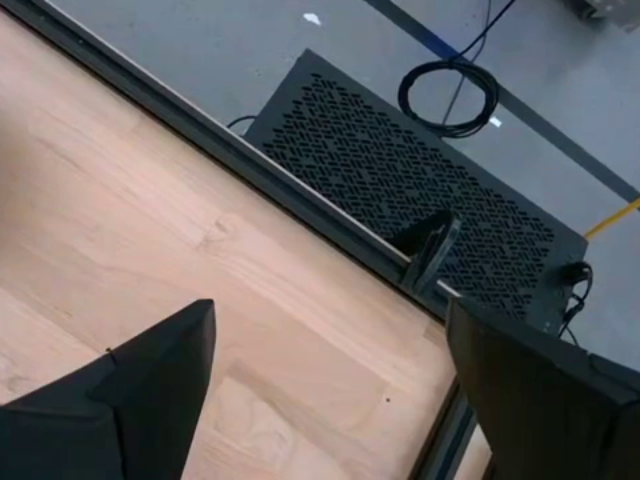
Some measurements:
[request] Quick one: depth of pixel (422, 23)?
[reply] 153.4 centimeters.
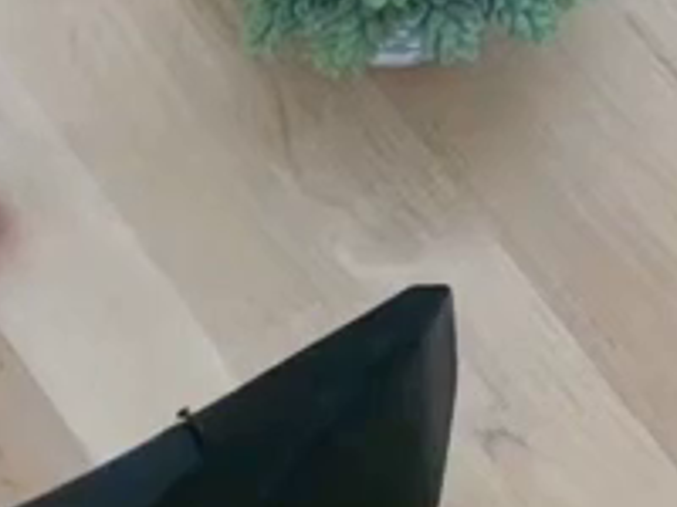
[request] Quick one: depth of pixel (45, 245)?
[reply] 40.1 centimeters.
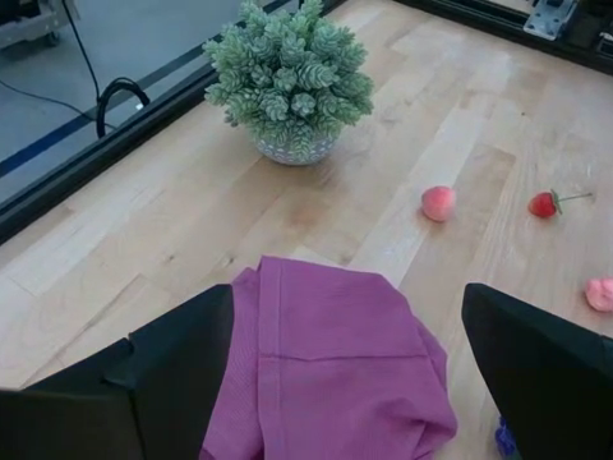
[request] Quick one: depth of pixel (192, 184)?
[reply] 41.2 centimeters.
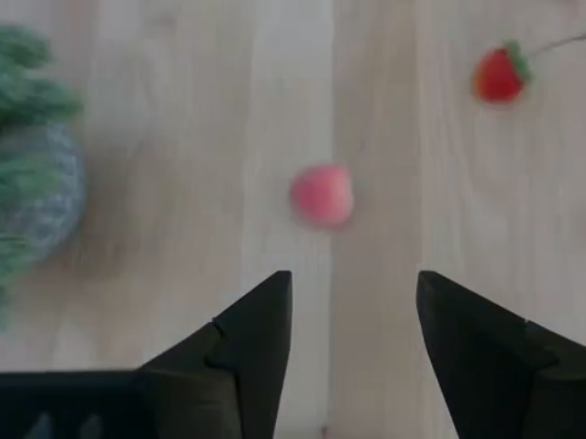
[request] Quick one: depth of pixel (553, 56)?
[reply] 21.3 centimeters.
